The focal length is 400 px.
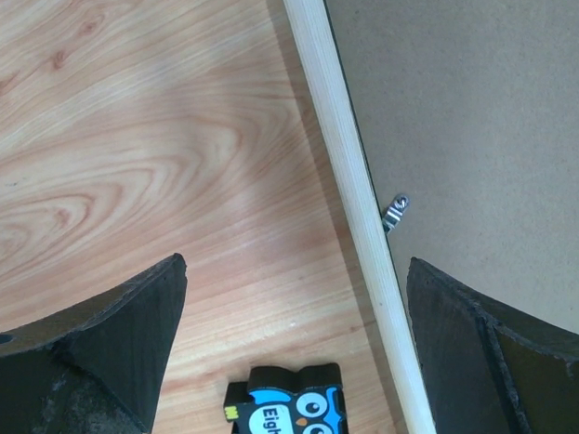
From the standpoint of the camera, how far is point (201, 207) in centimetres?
21.0

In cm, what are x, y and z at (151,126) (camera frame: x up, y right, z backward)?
(4.4, -6.7, -19.7)

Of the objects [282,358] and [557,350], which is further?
[282,358]

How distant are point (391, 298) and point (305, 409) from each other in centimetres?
8.5

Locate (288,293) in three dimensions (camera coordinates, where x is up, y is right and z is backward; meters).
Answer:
(-0.043, 0.000, -0.225)

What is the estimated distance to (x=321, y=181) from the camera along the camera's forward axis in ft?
0.666

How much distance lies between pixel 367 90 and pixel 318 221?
0.069 metres

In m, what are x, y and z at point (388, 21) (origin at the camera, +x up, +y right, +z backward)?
(0.087, 0.044, -0.178)

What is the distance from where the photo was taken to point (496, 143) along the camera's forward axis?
19.4 cm

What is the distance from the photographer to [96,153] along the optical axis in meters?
0.202

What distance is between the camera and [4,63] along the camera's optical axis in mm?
189

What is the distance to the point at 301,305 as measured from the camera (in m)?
0.227

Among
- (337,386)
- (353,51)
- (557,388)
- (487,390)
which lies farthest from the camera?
(337,386)

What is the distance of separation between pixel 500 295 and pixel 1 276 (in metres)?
0.280

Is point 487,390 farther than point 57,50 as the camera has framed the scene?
No

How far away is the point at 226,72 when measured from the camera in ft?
0.614

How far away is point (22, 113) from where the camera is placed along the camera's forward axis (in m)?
0.196

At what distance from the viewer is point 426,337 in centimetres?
12.5

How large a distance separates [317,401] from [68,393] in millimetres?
179

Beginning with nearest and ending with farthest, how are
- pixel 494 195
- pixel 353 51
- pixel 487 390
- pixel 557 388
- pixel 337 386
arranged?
pixel 557 388, pixel 487 390, pixel 353 51, pixel 494 195, pixel 337 386

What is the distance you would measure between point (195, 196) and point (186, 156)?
0.82 inches

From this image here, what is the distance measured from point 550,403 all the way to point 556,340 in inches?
0.62

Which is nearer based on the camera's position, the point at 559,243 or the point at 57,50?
the point at 57,50
